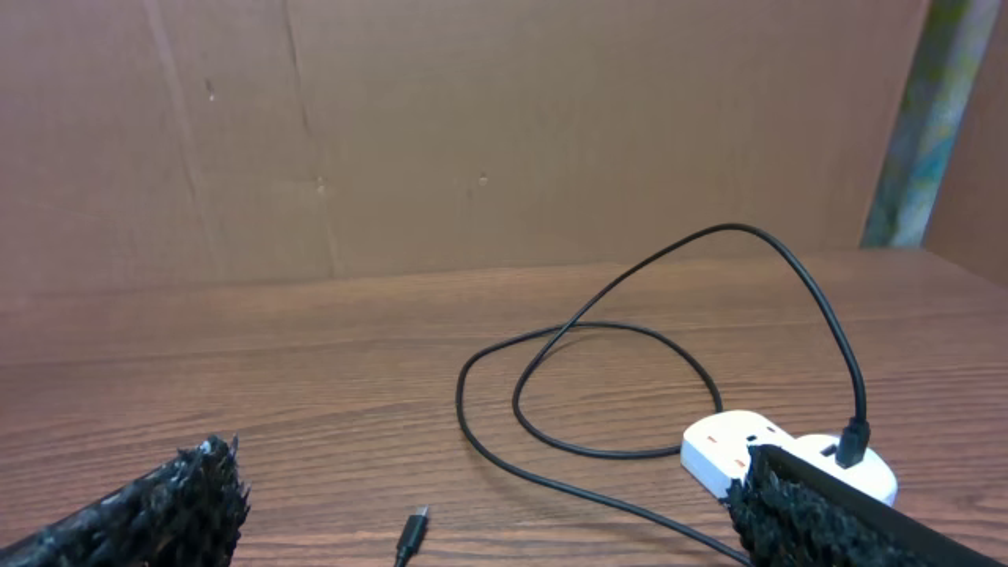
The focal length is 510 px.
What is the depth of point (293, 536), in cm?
30.4
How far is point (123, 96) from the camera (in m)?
0.561
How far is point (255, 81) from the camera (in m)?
0.559
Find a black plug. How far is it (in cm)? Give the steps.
Location: (856, 435)
Edges: (845, 468), (861, 420)
Size in the image = √((861 − 845)² + (468 − 420)²) = 51 px
True size ≈ 2.6 cm
Distance from the camera = focal length × true size ÷ size in the image = 510 × 2.6 ÷ 51 = 26.0 cm
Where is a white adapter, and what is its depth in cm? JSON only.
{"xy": [718, 438], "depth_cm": 32.5}
